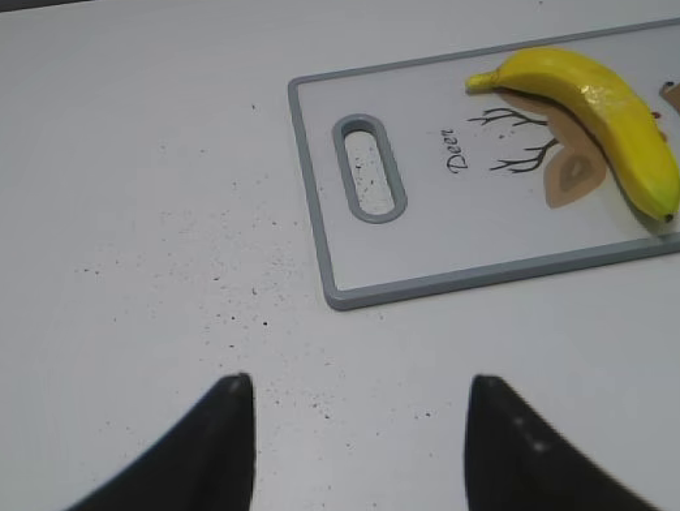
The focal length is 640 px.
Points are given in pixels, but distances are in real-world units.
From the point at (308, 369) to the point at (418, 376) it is 0.063 m.
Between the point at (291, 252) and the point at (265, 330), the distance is 0.060 m.
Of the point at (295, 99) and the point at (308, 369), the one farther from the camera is the point at (295, 99).
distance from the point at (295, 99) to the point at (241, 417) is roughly 0.426 m
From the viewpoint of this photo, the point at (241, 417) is 0.107 m away.
